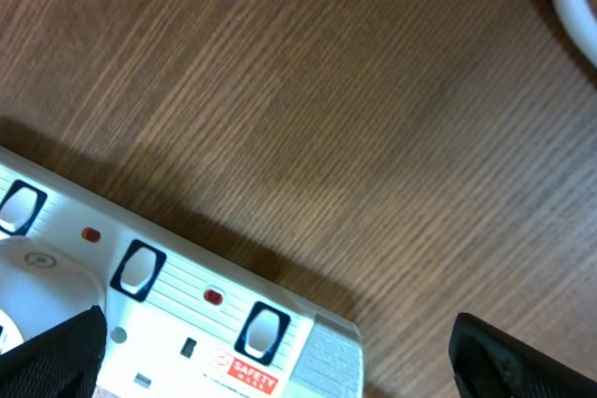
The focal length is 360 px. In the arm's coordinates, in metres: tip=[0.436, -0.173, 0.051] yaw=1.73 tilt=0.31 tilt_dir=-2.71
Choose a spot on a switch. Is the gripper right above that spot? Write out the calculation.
Switch: pixel (14, 213)
Where the gripper would land: (291, 259)
Offset right in the picture ≈ -0.109 m
Offset up in the picture ≈ 0.022 m
Picture right, in the arm's axes = (cos(yaw), sin(yaw)) = (cos(1.73), sin(1.73)) = (-0.159, 0.987)
Picture up, in the arm's axes = (-sin(yaw), cos(yaw)) = (-0.987, -0.159)
Move = offset right · picture right + offset up · picture up = -0.109 · (-0.159, 0.987) + 0.022 · (-0.987, -0.159) = (-0.004, -0.111) m
Goal = tip + move = (0.436, -0.173) + (-0.004, -0.111) = (0.432, -0.284) m
Distance to move = √((-0.004)² + (-0.111)²) = 0.111 m
Lined up (within 0.02 m)? 0.111 ≥ 0.02, so no
